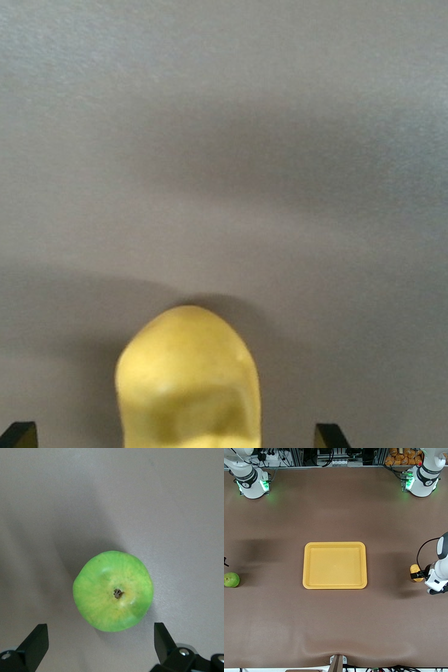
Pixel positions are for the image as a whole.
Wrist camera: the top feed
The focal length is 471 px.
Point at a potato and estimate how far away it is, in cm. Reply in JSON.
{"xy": [186, 435], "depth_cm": 14.0}
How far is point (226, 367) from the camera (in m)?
0.146
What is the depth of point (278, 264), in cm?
17.2
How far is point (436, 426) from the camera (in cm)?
19.8
